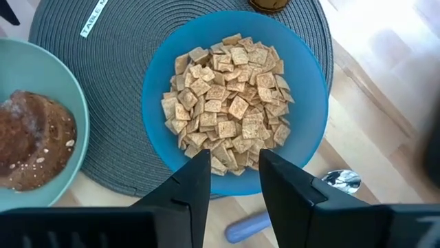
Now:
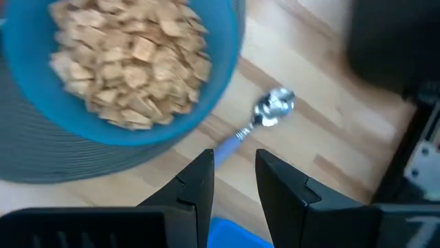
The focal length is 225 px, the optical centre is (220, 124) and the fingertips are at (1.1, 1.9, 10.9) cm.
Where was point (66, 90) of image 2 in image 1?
[166, 124]
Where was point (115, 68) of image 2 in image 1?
[211, 118]
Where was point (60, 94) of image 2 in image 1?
[161, 125]
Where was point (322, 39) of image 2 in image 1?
[398, 132]
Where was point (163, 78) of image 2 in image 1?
[249, 136]
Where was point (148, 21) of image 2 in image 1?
[247, 84]
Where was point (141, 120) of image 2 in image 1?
[220, 167]
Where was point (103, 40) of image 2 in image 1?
[207, 92]
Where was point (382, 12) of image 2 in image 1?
out of view
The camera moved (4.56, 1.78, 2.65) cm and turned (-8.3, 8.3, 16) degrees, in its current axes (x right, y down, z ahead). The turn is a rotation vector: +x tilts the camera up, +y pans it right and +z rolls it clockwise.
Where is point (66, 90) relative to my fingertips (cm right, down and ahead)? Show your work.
Match in image 1: (166, 124)
Lens distortion: small
Without the rotation = (166, 124) rotated by (8.3, -8.3, -16) degrees = (128, 111)
Shift in x = 128 - 66 = 62 px
Pixels from centre = 128 - 220 = -92 px
Depth = (focal length · move right - pixels from centre · move ahead) / shift = (225 · 4.56 - (-92) · 2.65) / 62 = (1026 - (-243.8)) / 62 = 1269.8 / 62 = 20.5 cm
Right of the camera ≈ -14.3 cm
Down from the camera ≈ -3.2 cm
From the fingertips = (right, down, depth) - fingertips = (-14.3, -3.2, 20.5) - (1.1, 1.9, 10.9) = (-15.4, -5.1, 9.6) cm
Is that point where the fingertips would close? no
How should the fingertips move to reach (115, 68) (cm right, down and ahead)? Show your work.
Match in image 1: (211, 118)
Lens distortion: small
Without the rotation = (211, 118) rotated by (8.3, -8.3, -16) degrees = (172, 92)
Shift in x = 172 - 115 = 57 px
Pixels from centre = 172 - 220 = -48 px
Depth = (focal length · move right - pixels from centre · move ahead) / shift = (225 · 4.56 - (-48) · 2.65) / 57 = (1026 - (-127.2)) / 57 = 1153.2 / 57 = 20.2 cm
Right of the camera ≈ -9.6 cm
Down from the camera ≈ -5.0 cm
From the fingertips = (right, down, depth) - fingertips = (-9.6, -5.0, 20.2) - (1.1, 1.9, 10.9) = (-10.7, -6.9, 9.3) cm
Is that point where the fingertips would close? no
